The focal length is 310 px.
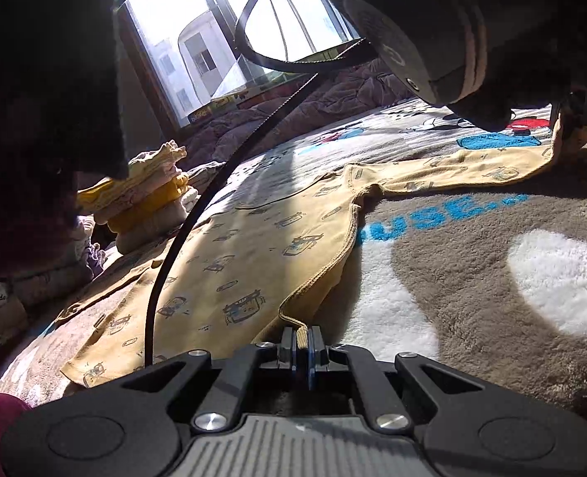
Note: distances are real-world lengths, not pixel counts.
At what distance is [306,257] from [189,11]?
2.246m

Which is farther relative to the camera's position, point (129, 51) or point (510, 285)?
point (129, 51)

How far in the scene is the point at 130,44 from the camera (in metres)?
1.713

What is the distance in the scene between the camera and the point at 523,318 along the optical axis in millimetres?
101

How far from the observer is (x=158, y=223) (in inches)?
24.76

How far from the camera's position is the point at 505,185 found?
193 mm

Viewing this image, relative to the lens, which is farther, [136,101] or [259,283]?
[136,101]

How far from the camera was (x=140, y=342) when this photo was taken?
226mm

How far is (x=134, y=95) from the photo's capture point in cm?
187.7

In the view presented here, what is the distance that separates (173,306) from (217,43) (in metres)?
2.038

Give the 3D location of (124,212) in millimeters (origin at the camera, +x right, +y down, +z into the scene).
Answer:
(-373, -61, 613)

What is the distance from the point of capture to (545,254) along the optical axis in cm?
12.1

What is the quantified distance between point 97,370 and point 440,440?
27.1 centimetres

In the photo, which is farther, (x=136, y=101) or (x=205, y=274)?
(x=136, y=101)

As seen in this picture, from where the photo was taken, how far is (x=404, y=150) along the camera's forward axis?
40.0 cm

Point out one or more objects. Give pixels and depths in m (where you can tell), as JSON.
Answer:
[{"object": "yellow printed garment", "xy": [264, 244], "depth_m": 0.283}, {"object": "black cable", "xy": [190, 224]}, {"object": "Mickey Mouse blanket", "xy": [492, 278], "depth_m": 0.130}]

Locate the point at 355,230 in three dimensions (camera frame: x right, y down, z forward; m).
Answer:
(0.045, -0.006, 0.224)

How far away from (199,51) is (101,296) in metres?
1.939
